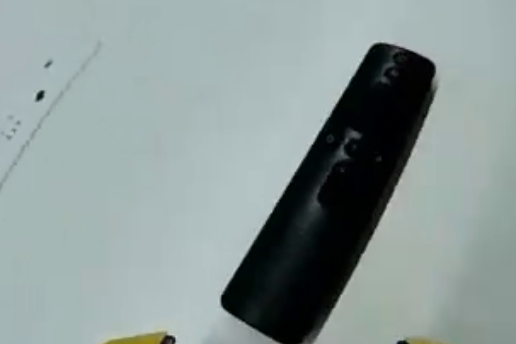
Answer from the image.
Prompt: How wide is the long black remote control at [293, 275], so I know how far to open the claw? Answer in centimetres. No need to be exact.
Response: Approx. 4cm.

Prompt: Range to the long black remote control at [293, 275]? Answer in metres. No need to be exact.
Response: Approx. 0.14m.

